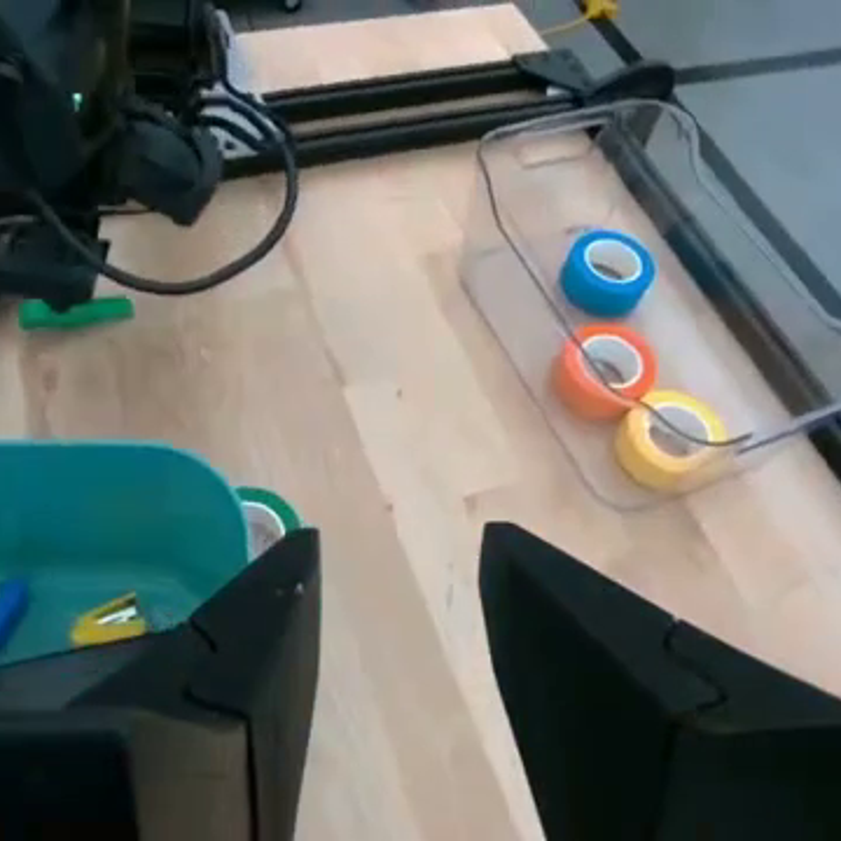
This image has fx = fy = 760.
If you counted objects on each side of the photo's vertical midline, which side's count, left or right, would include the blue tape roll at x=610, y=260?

right

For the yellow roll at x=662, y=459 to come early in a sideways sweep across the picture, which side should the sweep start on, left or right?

right

